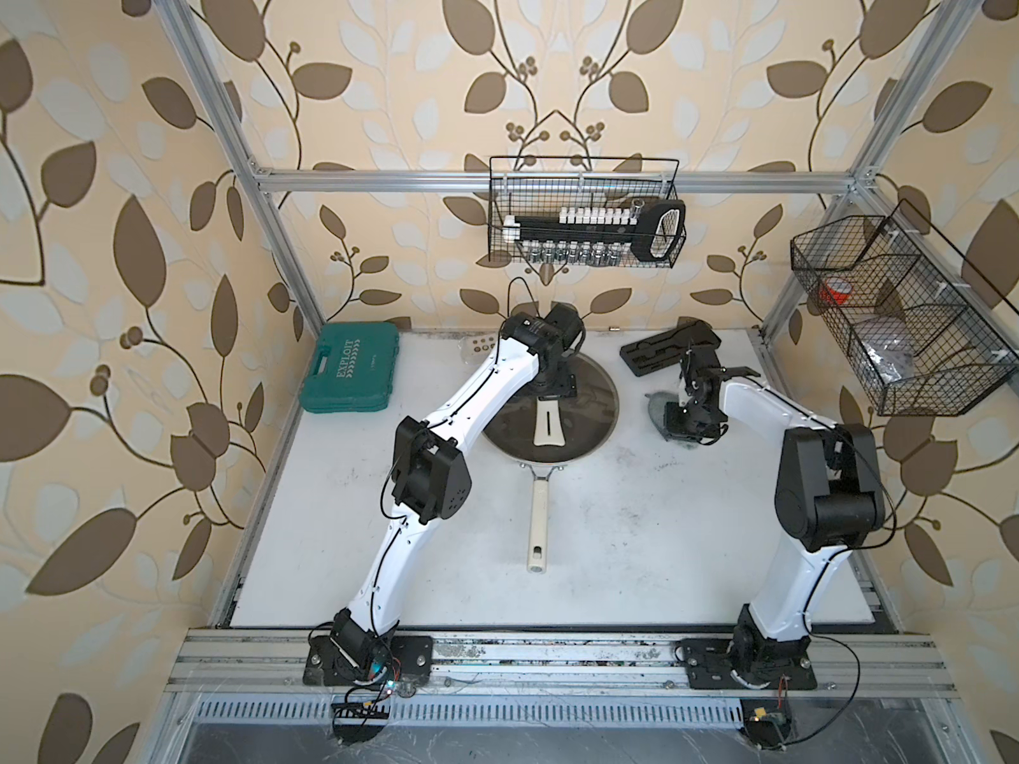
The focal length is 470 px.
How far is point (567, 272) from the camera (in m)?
1.12
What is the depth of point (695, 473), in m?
0.97
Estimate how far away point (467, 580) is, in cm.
83.6
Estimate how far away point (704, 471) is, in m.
0.97
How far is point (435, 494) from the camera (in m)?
0.58
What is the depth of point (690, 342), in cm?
118.4
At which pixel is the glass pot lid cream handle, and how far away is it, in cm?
(541, 430), 87.0 cm
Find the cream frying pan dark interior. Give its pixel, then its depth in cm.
(540, 464), 91.0 cm
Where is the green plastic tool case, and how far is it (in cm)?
(356, 364), 109.2 cm
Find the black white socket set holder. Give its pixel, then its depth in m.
(577, 236), 0.872 m
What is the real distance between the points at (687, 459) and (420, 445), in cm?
61.7
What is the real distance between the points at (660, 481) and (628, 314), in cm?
46.1
